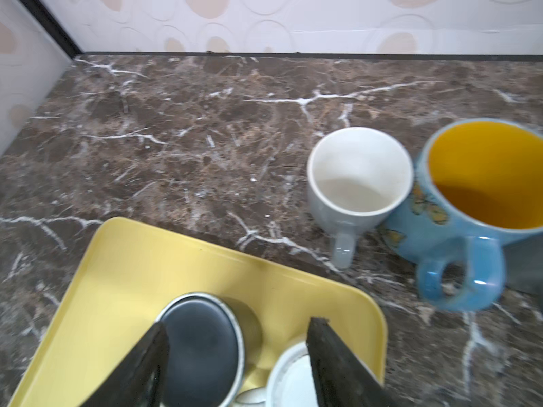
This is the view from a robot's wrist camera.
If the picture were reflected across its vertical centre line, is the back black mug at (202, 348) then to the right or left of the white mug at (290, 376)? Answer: Right.
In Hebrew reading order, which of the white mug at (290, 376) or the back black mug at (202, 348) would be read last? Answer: The back black mug.
